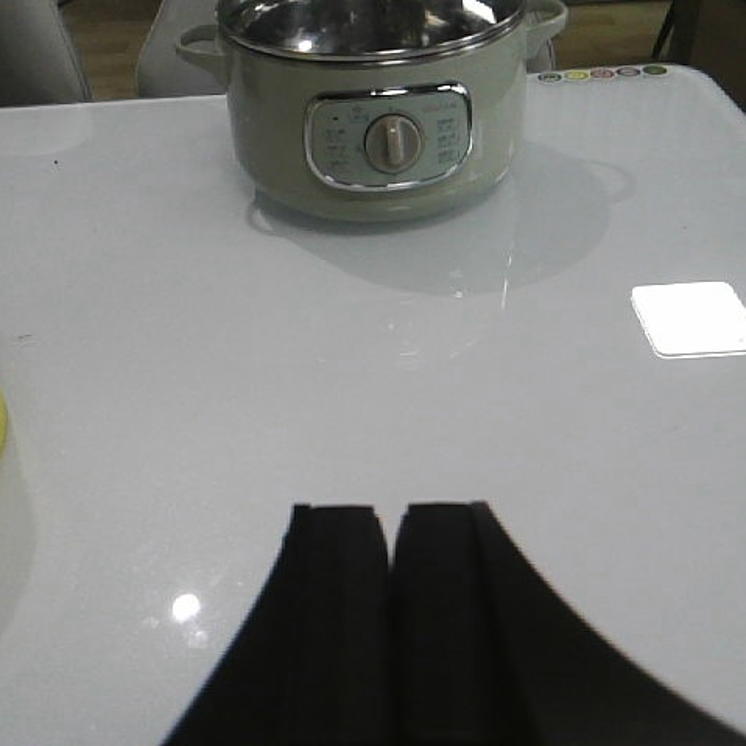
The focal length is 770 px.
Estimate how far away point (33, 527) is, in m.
0.415
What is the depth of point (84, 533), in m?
0.411
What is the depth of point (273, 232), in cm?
62.6
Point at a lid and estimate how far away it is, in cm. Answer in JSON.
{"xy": [299, 28], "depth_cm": 64.9}
